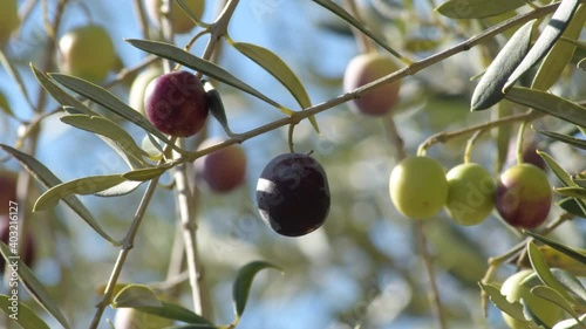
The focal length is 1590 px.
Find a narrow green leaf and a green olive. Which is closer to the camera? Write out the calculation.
Narrow green leaf: pixel (200, 67), depth ≈ 37.5 cm
Green olive: pixel (418, 187), depth ≈ 46.3 cm
Depths: 37.5 < 46.3
Closer to the camera: narrow green leaf
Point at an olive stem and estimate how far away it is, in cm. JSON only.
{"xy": [520, 142], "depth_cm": 46.9}
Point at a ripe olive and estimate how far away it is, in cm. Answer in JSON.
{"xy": [293, 194], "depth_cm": 39.6}
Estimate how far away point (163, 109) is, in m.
0.398
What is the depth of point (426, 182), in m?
0.465
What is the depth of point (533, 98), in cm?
36.8
